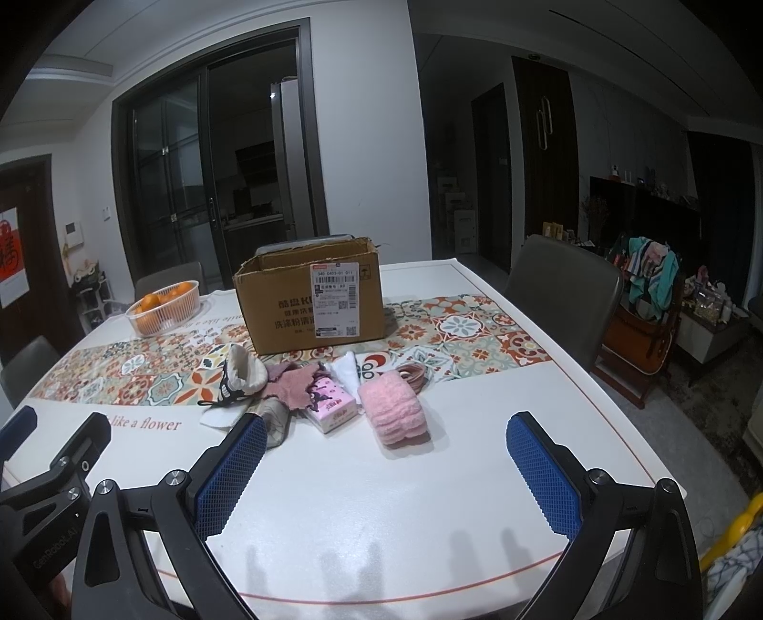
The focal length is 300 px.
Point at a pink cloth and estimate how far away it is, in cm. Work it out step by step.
Location: (393, 408)
Opposite edges: (369, 419), (416, 397)
Span in the image = √((416 − 369)² + (419 − 397)²) = 52 px
True span ≈ 5.1 cm
Distance = focal length × true span ÷ span in the image = 300 × 5.1 ÷ 52 = 29.4 cm
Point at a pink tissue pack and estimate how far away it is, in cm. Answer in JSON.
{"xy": [335, 408], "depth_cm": 32.0}
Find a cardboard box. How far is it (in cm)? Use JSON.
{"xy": [279, 287], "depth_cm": 42.7}
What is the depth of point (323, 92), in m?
1.207
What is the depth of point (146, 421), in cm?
33.0
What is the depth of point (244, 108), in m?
2.557
